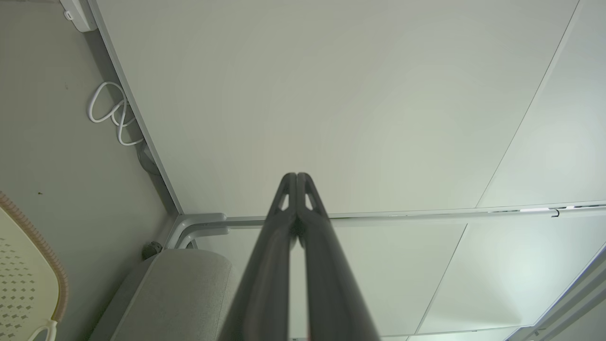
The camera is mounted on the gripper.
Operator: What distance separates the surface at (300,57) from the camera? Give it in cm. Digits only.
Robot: 59.8
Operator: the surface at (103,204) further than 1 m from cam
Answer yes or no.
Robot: No
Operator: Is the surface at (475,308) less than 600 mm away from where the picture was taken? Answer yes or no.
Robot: No
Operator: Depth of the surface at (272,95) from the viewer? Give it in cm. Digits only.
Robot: 65.0
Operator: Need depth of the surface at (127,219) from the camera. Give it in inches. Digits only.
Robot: 27.6
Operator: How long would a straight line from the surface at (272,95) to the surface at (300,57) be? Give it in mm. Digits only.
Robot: 126
